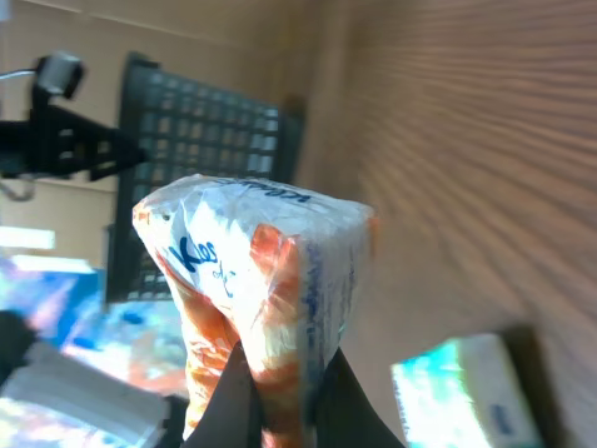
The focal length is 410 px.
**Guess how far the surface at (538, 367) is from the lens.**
About 19.3 cm

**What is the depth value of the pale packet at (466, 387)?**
About 19.0 cm

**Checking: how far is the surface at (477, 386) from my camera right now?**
About 19.0 cm

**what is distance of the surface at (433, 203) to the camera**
About 28.9 cm

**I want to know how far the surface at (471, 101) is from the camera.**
About 26.3 cm

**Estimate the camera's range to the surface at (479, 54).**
About 26.2 cm

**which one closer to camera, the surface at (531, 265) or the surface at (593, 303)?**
The surface at (593, 303)

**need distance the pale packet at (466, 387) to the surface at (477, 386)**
About 0.5 cm

